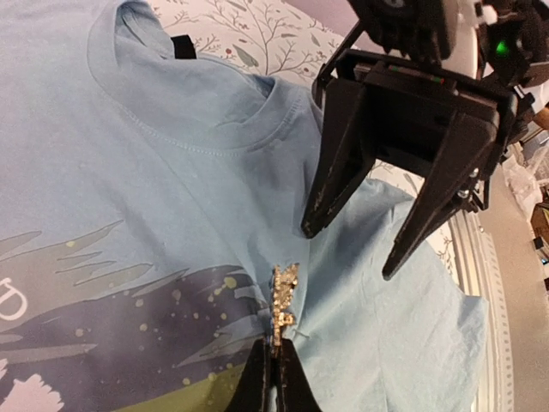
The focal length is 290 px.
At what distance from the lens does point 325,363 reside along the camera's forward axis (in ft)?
0.437

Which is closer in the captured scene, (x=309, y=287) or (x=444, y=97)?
(x=444, y=97)

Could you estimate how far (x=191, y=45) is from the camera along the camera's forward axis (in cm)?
19.2

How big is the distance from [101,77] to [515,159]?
0.859m

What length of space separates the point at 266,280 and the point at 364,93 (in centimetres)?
10.3

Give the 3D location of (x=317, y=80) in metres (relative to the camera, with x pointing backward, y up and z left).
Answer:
(-0.258, 0.115, -0.043)

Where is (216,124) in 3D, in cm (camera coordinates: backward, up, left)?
(-17.2, 4.7, 3.4)

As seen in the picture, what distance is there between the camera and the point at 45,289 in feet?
0.300

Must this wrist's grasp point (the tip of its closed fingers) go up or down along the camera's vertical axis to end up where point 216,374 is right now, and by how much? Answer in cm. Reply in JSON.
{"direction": "down", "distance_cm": 2.3}

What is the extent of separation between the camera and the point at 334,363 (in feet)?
0.445

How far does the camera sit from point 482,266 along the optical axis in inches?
11.19

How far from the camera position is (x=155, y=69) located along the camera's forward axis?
0.162 metres

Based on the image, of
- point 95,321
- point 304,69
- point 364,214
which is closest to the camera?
point 95,321

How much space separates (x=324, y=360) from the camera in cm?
13.4

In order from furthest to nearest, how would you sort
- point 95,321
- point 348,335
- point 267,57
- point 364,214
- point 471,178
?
point 267,57 → point 364,214 → point 348,335 → point 471,178 → point 95,321

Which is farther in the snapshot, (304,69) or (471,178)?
(304,69)

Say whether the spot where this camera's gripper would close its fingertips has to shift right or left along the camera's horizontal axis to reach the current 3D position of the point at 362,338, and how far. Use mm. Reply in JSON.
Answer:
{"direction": "right", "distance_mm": 53}

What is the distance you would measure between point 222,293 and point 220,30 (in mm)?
232

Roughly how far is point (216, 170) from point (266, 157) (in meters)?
0.034

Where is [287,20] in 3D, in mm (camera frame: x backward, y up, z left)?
(-325, 233, -20)

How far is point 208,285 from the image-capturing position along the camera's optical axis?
4.99 inches

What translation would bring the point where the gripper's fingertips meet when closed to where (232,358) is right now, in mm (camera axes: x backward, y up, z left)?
(-23, -17, 18)

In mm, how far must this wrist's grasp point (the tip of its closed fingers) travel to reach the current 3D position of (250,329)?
33

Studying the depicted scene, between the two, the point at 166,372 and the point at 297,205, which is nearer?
the point at 166,372

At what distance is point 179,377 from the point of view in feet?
0.337

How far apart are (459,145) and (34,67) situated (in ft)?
0.761

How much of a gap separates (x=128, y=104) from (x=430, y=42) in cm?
15.4
